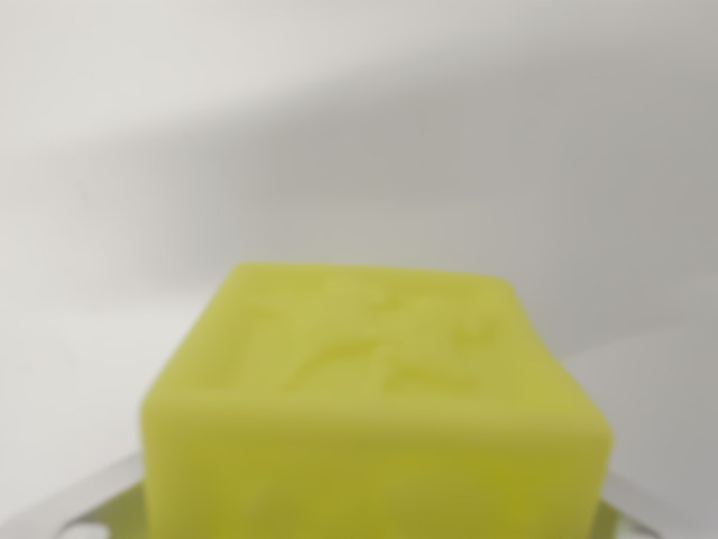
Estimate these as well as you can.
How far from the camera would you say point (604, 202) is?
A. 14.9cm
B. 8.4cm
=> A
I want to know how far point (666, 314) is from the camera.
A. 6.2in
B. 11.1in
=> A
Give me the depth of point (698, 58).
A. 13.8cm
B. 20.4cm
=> A
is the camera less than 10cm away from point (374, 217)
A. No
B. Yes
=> A
